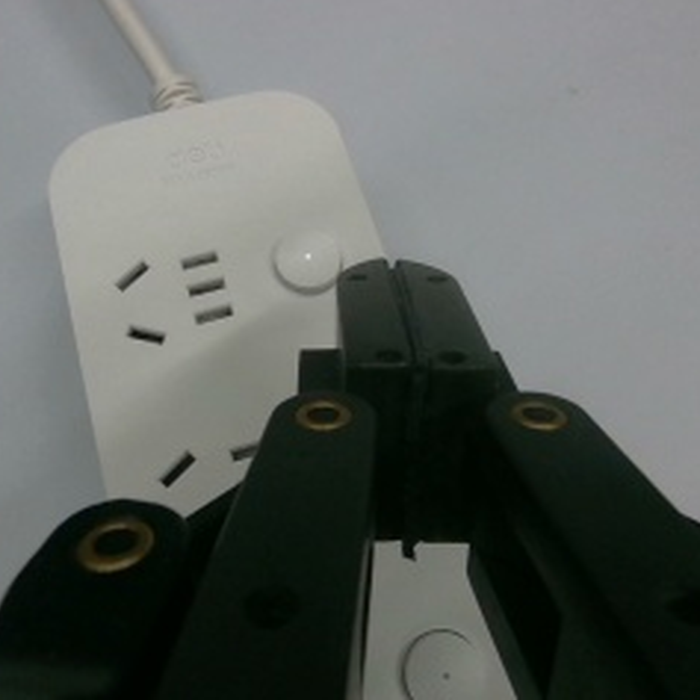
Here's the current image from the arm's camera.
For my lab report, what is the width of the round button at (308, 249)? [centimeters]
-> 1.4cm
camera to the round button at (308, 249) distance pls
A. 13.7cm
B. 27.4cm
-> A
